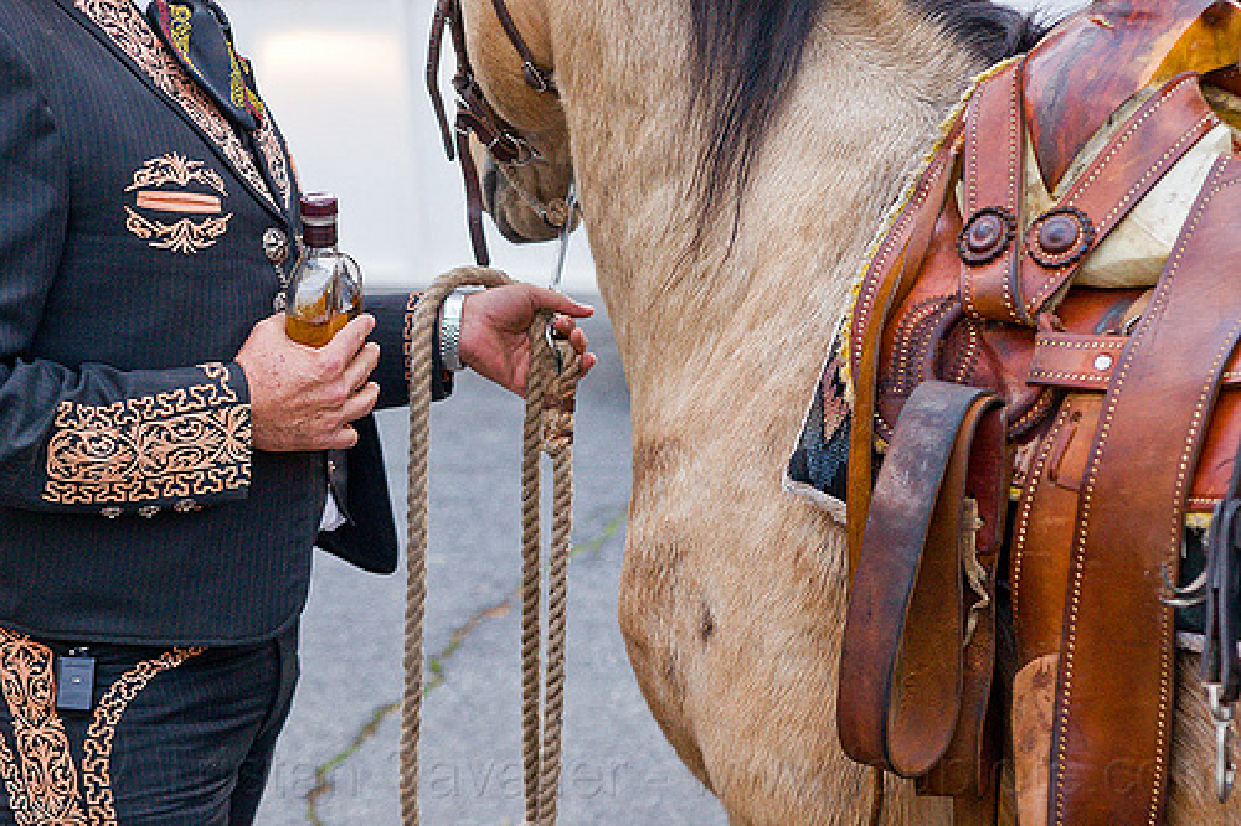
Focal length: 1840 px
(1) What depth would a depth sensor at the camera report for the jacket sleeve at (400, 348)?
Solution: 6.4 ft
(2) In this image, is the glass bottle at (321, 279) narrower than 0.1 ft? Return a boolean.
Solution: false
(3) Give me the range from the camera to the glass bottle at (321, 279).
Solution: 5.7 ft
